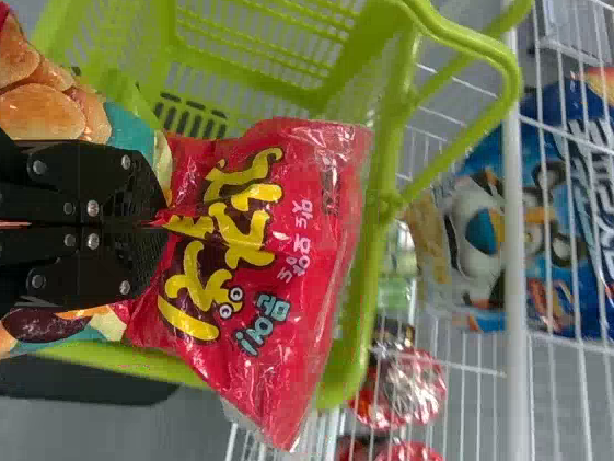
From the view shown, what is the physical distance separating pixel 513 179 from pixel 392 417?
1.450 ft

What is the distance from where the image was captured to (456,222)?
0.518 meters

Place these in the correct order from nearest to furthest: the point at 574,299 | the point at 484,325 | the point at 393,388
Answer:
the point at 574,299 < the point at 484,325 < the point at 393,388

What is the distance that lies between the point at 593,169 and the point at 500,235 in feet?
0.356

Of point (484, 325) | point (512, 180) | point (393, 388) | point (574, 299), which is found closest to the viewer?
point (512, 180)

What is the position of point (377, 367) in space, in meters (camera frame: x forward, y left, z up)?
(0.638, -0.103, -0.202)

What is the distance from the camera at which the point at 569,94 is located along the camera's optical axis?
425 mm

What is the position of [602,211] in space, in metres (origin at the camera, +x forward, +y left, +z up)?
(0.398, -0.277, 0.018)

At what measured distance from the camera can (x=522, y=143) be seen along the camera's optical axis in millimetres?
467

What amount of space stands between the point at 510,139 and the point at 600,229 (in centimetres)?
16.5

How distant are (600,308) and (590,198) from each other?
0.103m

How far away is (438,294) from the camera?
0.548m

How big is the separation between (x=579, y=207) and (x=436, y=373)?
31.4cm

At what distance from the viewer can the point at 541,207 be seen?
17.26 inches

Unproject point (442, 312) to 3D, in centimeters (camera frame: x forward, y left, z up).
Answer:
(54.9, -17.3, -10.5)

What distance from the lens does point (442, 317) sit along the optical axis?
21.89 inches

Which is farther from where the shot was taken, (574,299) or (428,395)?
(428,395)

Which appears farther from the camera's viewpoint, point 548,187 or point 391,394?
point 391,394

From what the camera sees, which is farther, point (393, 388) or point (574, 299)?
point (393, 388)

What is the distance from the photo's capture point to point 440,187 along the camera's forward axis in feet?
1.860

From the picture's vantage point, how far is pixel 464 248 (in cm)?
50.0

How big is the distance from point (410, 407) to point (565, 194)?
350 millimetres

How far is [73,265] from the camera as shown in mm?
121
